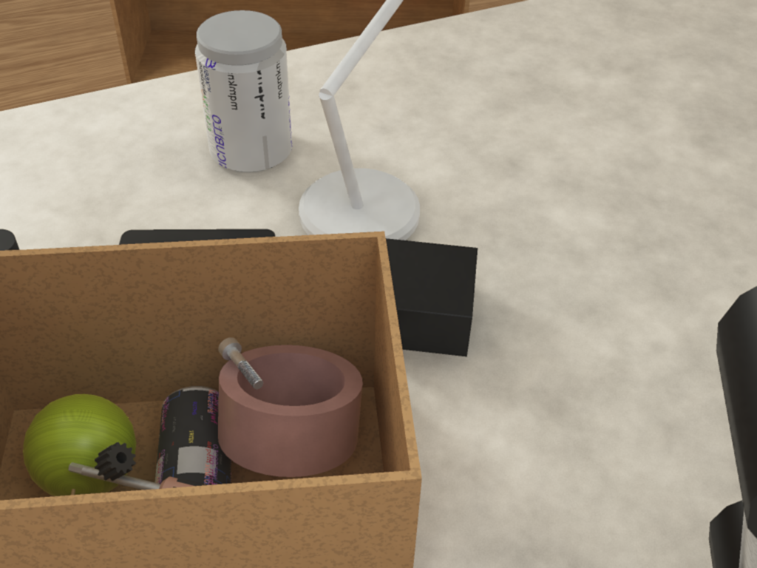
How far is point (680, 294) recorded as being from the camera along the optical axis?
2.687 ft

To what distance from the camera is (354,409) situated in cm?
61.3

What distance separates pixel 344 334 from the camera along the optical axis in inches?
26.92

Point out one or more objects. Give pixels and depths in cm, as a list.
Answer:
- box (433,294): 74.2 cm
- jar (245,90): 85.6 cm

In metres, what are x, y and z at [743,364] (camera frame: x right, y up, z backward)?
(0.148, -0.033, -0.360)

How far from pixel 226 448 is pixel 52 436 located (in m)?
0.118

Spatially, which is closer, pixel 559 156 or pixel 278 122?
pixel 278 122

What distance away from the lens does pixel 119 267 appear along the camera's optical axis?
61.2 cm

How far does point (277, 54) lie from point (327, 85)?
16.2 cm

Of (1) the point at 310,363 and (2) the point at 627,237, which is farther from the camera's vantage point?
(2) the point at 627,237

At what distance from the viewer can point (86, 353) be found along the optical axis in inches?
26.39

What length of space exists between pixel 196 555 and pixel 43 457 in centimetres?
15.8

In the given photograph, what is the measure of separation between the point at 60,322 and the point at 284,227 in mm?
281

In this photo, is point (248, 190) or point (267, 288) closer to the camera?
point (267, 288)

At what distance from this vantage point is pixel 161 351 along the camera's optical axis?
0.677 m

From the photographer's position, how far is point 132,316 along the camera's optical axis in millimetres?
647

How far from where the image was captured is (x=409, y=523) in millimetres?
512

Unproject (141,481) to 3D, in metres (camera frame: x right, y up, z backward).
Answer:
(-0.158, -0.131, -0.591)
